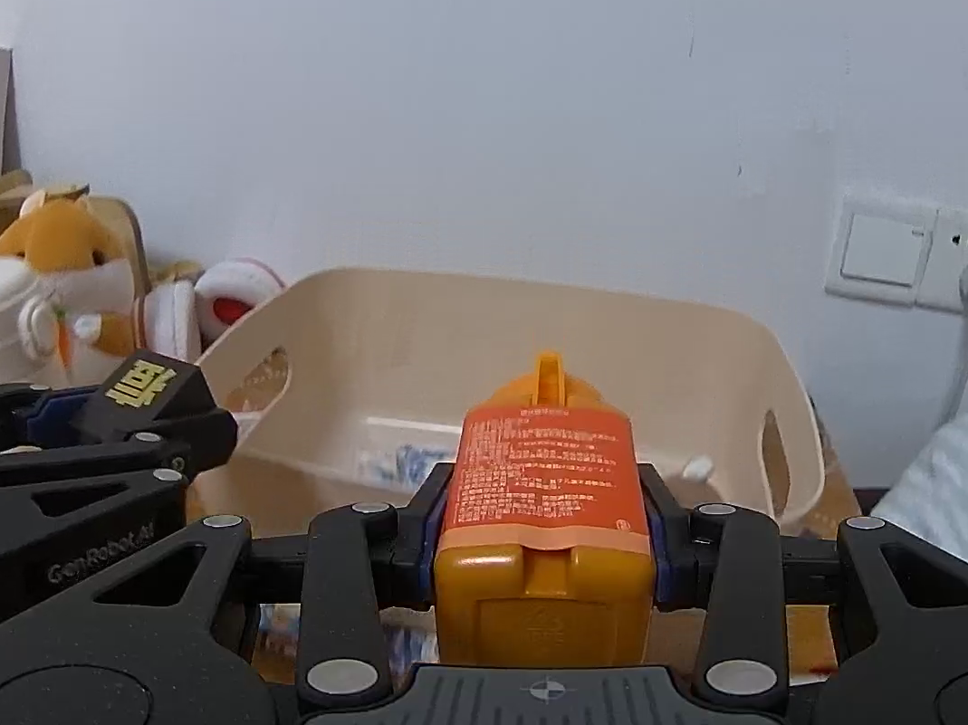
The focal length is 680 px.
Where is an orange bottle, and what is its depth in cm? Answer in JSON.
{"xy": [546, 561], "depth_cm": 9.4}
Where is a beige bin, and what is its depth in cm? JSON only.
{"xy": [390, 353], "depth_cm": 44.2}
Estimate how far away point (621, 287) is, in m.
0.535
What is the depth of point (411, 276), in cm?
42.0
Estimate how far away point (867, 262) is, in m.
0.501
